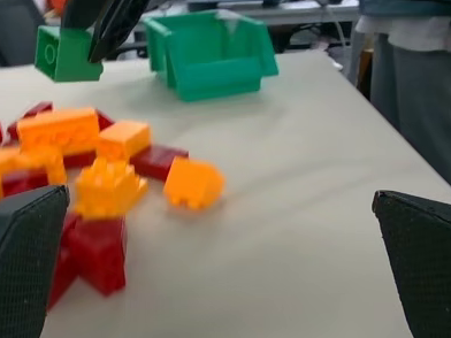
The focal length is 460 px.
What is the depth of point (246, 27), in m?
0.648
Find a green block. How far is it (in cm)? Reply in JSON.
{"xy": [63, 47], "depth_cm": 31.2}
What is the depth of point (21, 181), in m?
0.295
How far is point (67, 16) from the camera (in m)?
0.314
